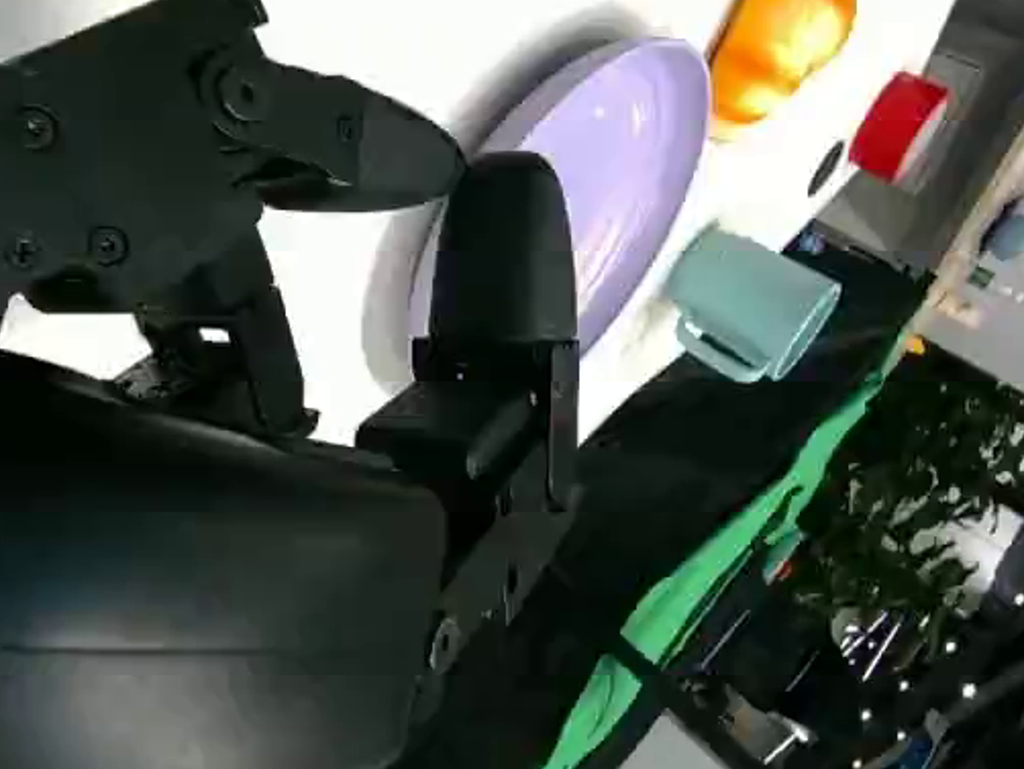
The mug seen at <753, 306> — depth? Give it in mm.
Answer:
530 mm
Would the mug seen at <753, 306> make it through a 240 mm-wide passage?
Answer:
Yes
